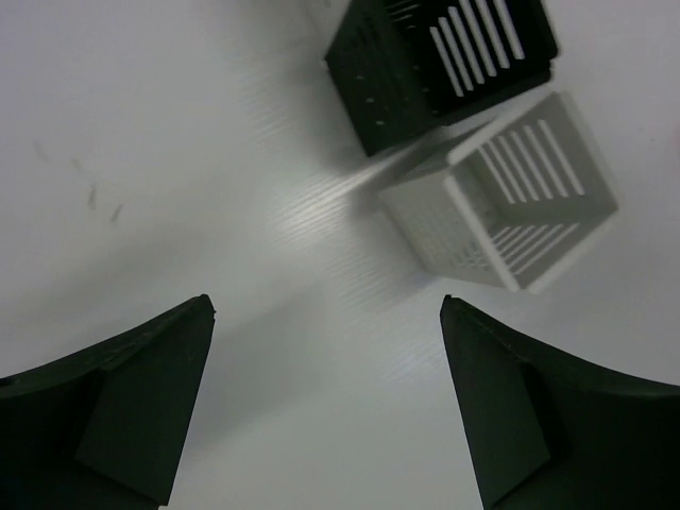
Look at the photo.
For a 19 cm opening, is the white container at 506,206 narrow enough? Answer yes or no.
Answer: yes
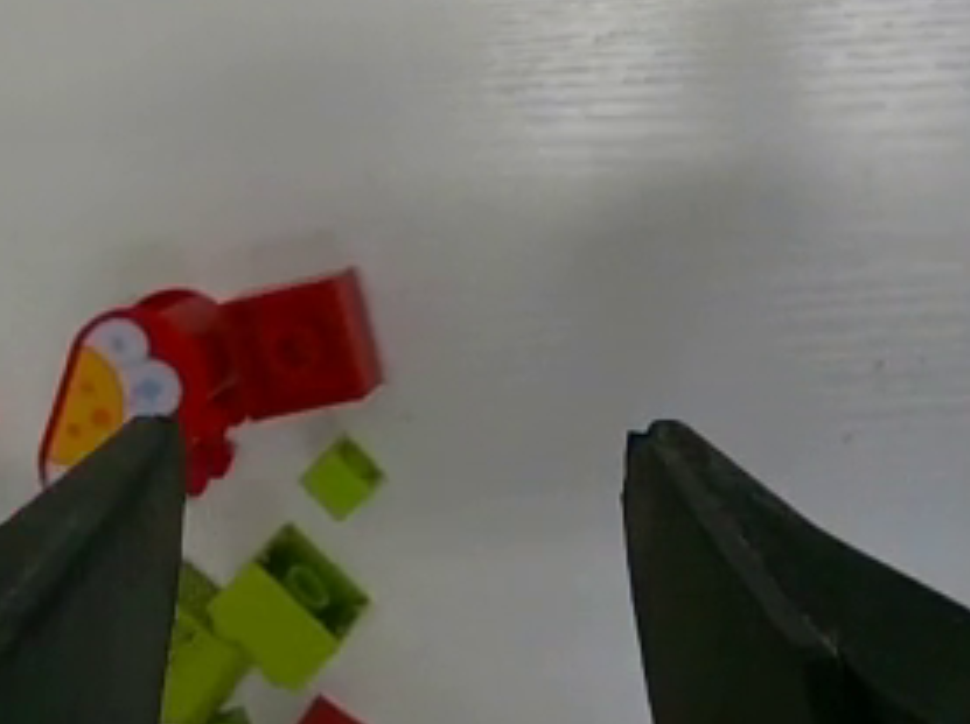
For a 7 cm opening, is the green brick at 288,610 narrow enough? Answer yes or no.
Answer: yes
